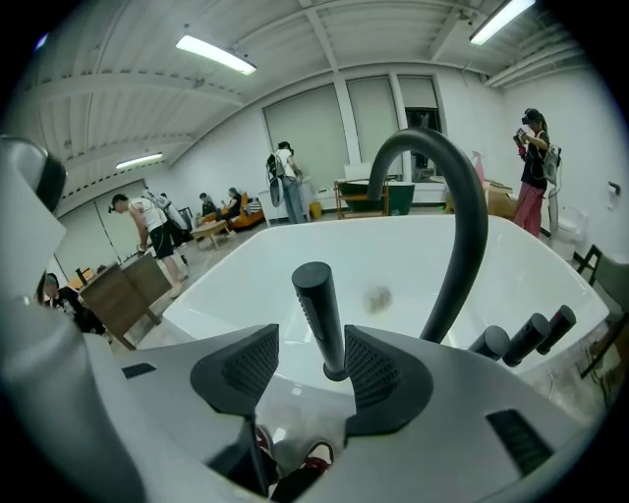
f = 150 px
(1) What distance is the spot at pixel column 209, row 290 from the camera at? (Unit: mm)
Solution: 529 millimeters
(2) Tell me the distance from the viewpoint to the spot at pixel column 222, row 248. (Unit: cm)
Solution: 253.3 centimeters
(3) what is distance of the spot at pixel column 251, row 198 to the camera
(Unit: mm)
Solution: 3314 millimeters
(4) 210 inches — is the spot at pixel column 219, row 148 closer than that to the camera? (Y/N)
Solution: Y
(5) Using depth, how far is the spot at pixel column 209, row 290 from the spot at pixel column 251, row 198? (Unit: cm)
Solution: 330.9 centimeters
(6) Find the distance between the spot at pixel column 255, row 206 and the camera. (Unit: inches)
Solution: 122.6 inches
